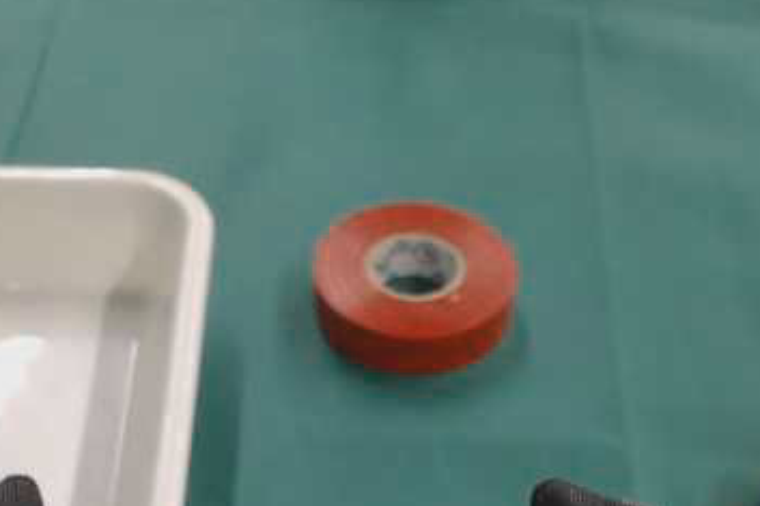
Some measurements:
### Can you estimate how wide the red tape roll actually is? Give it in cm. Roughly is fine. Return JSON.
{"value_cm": 7}

